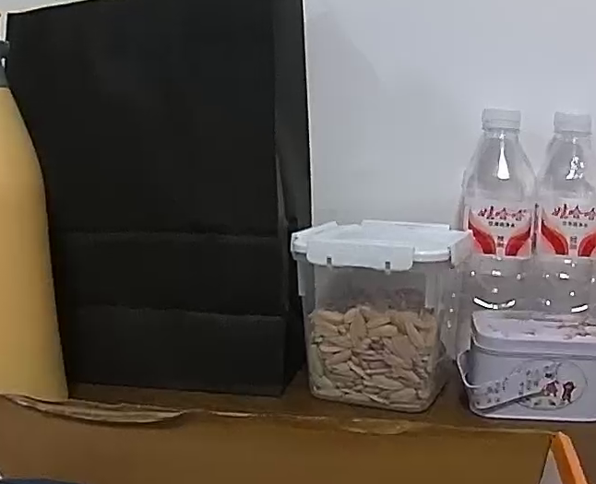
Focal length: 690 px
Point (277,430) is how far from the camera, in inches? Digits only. 13
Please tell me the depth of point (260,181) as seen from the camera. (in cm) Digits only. 51
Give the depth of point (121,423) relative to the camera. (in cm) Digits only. 34
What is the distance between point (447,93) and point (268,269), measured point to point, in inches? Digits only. 9
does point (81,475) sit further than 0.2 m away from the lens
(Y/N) Y
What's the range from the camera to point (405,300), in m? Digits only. 0.48
